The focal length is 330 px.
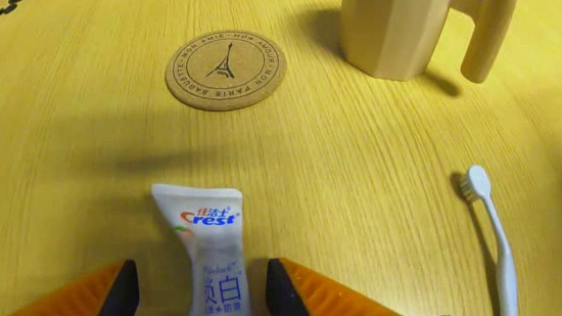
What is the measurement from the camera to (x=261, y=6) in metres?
0.278

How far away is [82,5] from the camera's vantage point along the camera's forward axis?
0.289 meters

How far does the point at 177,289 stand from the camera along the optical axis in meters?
0.145

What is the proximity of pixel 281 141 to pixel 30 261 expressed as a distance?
0.568 ft

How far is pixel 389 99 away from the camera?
21.8 centimetres

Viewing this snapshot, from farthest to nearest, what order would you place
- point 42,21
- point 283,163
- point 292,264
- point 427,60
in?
point 42,21 > point 427,60 > point 283,163 > point 292,264

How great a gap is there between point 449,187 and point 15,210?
27.2cm

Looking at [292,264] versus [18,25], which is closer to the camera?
[292,264]

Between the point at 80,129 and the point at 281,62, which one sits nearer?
the point at 80,129

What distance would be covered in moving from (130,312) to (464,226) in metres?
0.182

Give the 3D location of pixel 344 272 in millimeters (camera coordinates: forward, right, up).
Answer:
(156, 35, -65)

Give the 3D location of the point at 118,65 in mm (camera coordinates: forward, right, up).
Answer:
(229, -129, 84)

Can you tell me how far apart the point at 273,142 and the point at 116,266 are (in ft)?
0.385

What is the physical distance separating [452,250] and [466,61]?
13.9cm

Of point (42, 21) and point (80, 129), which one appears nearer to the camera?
point (80, 129)

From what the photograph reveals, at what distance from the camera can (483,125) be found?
0.210 m

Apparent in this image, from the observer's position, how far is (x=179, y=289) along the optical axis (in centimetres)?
14.5

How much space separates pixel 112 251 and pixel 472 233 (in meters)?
0.204

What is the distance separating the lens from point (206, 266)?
0.138 meters

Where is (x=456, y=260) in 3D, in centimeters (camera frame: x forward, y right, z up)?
(16.0, 10.3, -6.6)

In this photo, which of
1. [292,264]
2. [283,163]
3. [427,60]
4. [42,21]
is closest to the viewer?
[292,264]

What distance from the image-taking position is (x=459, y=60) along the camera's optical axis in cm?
24.4

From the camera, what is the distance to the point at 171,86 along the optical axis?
21.7 centimetres
